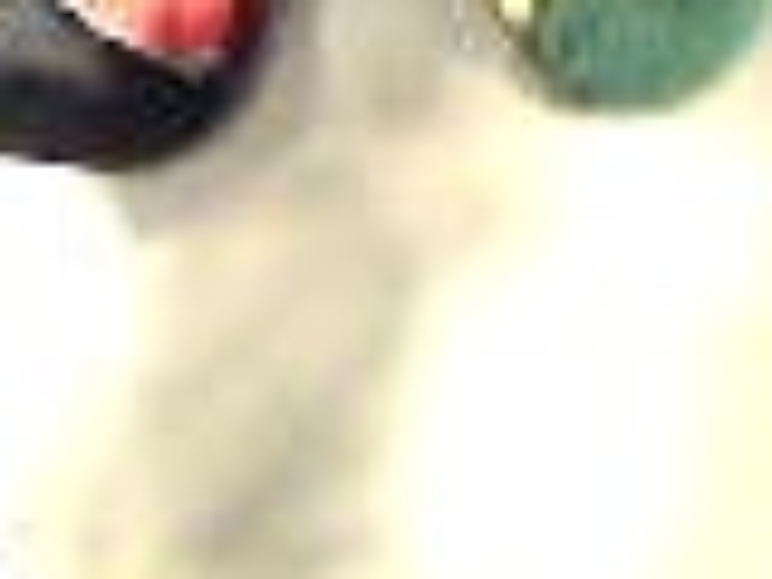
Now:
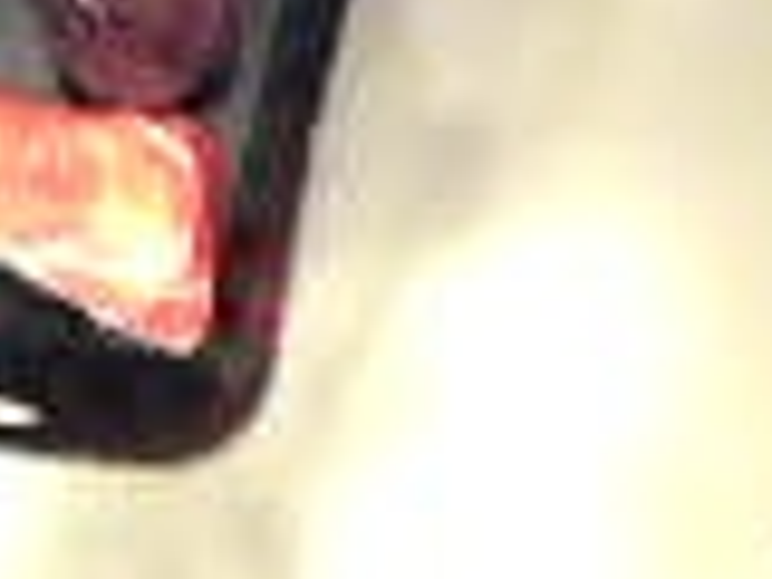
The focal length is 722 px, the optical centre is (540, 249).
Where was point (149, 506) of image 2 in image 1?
[158, 275]
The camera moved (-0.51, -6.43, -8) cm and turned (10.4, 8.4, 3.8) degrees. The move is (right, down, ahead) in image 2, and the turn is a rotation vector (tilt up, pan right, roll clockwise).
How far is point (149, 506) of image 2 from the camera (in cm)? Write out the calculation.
Match in image 1: (158, 275)
Lens distortion: too large to triangulate
Depth by eye ≈ 36.8 cm
